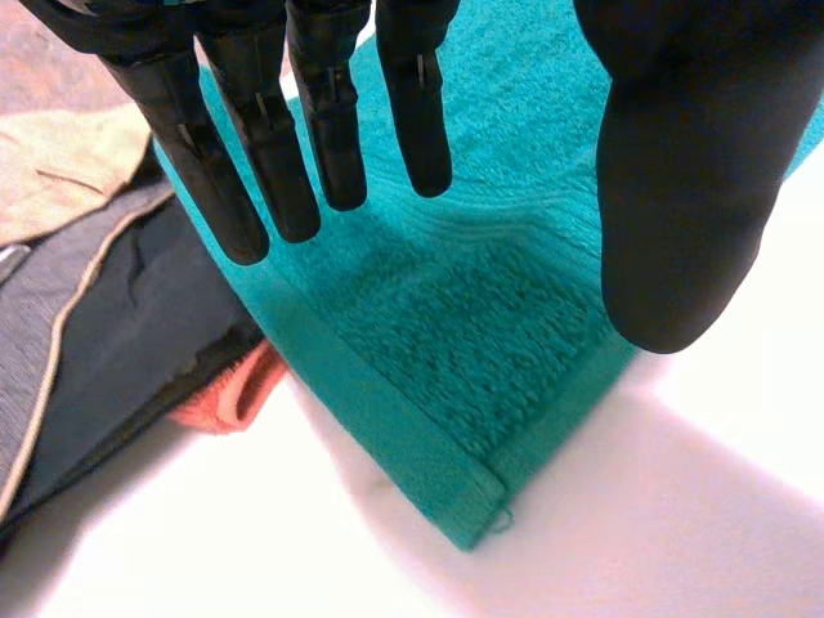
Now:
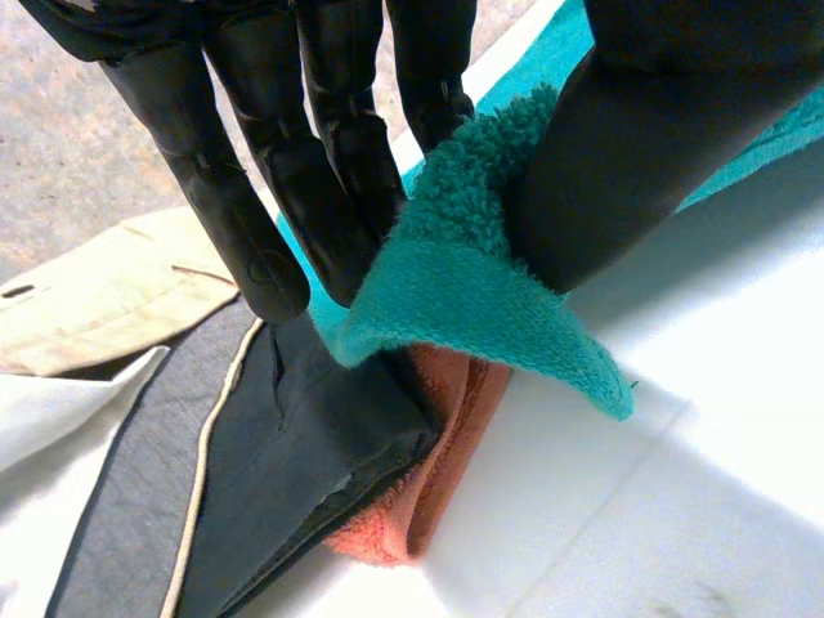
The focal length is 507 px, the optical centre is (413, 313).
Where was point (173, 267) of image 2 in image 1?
[38, 172]
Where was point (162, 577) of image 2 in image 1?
[13, 443]
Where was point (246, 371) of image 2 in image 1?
[105, 270]
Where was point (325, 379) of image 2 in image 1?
[177, 275]
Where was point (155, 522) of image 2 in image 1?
[7, 398]
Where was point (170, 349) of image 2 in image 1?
[30, 249]
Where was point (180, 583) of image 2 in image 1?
[31, 448]
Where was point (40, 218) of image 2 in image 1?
out of view
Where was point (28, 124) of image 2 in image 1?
out of view
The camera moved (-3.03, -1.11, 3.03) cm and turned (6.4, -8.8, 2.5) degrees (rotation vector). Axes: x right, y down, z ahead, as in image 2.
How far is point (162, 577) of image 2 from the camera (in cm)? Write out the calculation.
Match in image 1: (13, 443)
Lens distortion: small
Without the rotation = (13, 443) rotated by (-6.4, 8.8, -2.5) degrees = (122, 504)
Parallax in y = 504 - 577 = -73 px
Pixels from centre = 504 - 313 = 191 px
Depth = (focal length * move down - pixels from centre * move ahead) / parallax = (507 * (-1.11) - 191 * 3.03) / (-73) = (-562.77 - 578.73) / (-73) = -1141.5 / (-73) = 15.6 cm
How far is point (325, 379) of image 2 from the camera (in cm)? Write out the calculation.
Match in image 1: (177, 275)
Lens distortion: small
Without the rotation = (177, 275) rotated by (-6.4, 8.8, -2.5) degrees = (266, 340)
Parallax in x = 266 - 325 = -59 px
Pixels from centre = 266 - 413 = -147 px
Depth = (focal length * move right - pixels from centre * move ahead) / parallax = (507 * (-3.03) - (-147) * 3.03) / (-59) = (-1536.21 - (-445.41)) / (-59) = -1090.8 / (-59) = 18.5 cm
